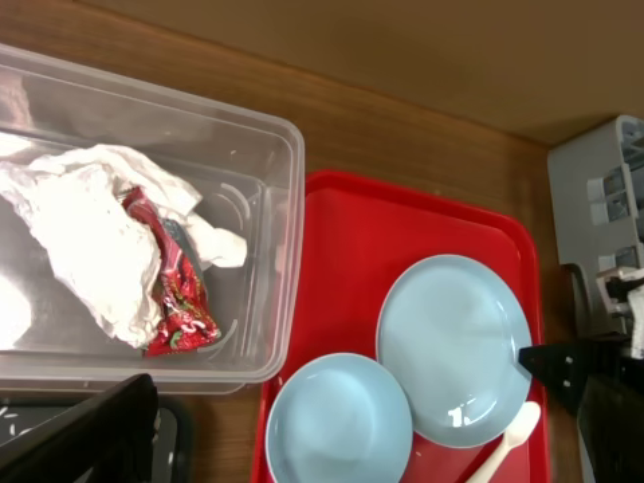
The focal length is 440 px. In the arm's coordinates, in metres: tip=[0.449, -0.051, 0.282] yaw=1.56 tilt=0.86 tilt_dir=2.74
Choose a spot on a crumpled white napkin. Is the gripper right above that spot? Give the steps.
Crumpled white napkin: at (78, 230)
Where the gripper would land: (225, 387)
Gap right in the image ≈ -0.112 m
Gap up in the image ≈ 0.100 m
Image right, in the arm's axes = (cos(yaw), sin(yaw)) = (cos(1.56), sin(1.56)) = (0.011, 1.000)
Image up, in the arm's axes = (-sin(yaw), cos(yaw)) = (-1.000, 0.011)
Move = gap right × image right + gap up × image up = -0.112 × (0.011, 1.000) + 0.100 × (-1.000, 0.011) = (-0.101, -0.111) m
Target = tip + move = (0.449, -0.051) + (-0.101, -0.111) = (0.348, -0.162) m
Distance to move = √((-0.101)² + (-0.111)²) = 0.150 m
Lined up (within 0.02 m)? 0.150 ≥ 0.02, so no
